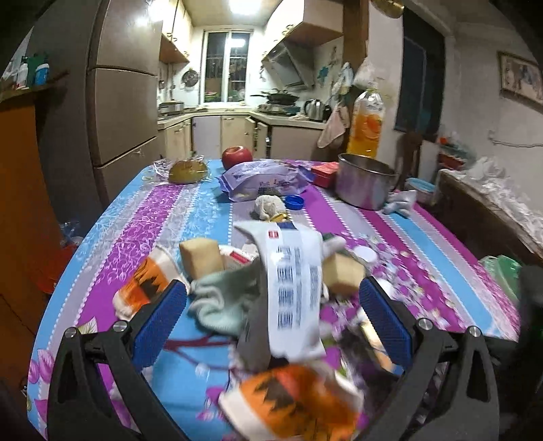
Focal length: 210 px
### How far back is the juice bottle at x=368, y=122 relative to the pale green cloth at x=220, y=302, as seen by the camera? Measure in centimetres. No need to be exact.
29 cm

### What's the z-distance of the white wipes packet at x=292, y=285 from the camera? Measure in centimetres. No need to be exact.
14 cm

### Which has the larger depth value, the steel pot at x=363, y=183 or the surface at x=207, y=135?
The surface at x=207, y=135

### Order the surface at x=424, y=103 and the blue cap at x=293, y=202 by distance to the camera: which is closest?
The blue cap at x=293, y=202

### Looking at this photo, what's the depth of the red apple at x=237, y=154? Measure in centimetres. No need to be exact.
49 cm

